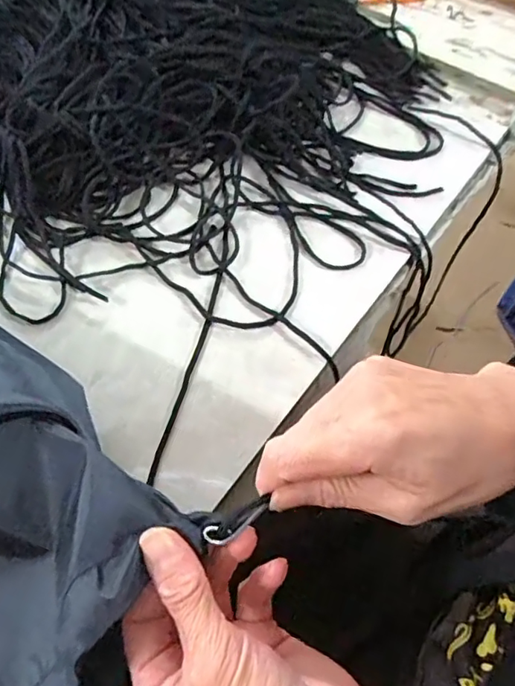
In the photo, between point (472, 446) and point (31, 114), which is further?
point (31, 114)

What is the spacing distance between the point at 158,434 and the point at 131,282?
0.418 feet

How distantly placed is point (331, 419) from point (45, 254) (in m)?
0.30

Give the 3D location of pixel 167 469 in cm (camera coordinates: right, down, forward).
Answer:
(-5.9, 8.3, 34.6)

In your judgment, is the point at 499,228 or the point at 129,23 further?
the point at 499,228

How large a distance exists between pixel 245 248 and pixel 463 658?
0.33 m

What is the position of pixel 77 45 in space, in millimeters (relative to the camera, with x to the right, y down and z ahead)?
(-170, -279, 517)

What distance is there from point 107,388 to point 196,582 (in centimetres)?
18.7

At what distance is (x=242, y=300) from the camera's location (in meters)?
0.41

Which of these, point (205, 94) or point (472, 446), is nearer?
point (472, 446)

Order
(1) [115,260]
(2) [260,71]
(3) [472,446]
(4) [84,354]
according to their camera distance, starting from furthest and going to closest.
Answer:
1. (2) [260,71]
2. (1) [115,260]
3. (4) [84,354]
4. (3) [472,446]

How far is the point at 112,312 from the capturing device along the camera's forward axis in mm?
406

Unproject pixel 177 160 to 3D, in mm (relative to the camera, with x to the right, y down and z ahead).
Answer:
(-70, -156, 471)

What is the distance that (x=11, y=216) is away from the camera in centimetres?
44.1

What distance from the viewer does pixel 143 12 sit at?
1.778 feet

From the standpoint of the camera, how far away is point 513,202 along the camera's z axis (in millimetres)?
1320

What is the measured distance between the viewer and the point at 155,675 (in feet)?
0.72

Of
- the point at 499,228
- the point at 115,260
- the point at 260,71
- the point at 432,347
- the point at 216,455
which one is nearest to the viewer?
the point at 216,455

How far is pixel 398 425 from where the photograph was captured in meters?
0.22

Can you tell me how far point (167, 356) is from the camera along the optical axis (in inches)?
15.25

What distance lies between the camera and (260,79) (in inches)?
18.65

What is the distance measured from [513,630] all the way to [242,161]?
403 mm

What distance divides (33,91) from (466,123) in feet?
1.25
